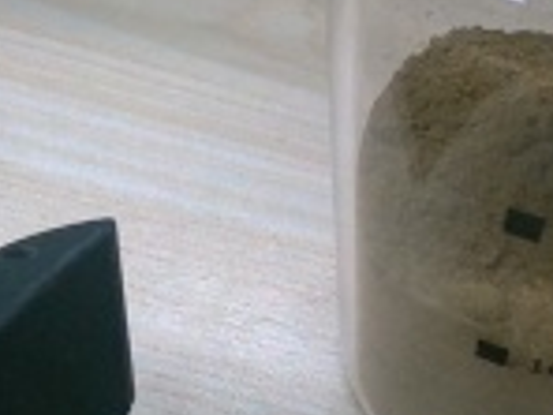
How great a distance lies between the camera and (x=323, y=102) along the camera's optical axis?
195 mm

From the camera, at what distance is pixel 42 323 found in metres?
0.07

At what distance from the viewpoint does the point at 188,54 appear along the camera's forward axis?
0.687 ft

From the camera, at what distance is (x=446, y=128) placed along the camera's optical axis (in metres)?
0.08

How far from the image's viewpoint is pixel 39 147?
0.624 ft

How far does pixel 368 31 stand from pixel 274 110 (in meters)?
0.11

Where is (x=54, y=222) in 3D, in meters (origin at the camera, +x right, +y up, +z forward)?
(-0.043, -0.003, 0.175)

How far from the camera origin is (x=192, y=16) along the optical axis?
8.64 inches

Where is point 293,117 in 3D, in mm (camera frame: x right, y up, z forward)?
(5, 21, 192)

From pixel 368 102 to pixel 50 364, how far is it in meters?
0.04

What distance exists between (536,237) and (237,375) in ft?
0.26

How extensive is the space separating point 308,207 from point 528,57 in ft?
0.35

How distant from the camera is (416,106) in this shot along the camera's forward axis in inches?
3.20

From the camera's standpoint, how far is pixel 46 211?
17.7 cm

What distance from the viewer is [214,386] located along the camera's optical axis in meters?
0.15

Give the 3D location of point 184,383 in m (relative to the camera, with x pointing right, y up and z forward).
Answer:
(-0.015, -0.031, 0.149)
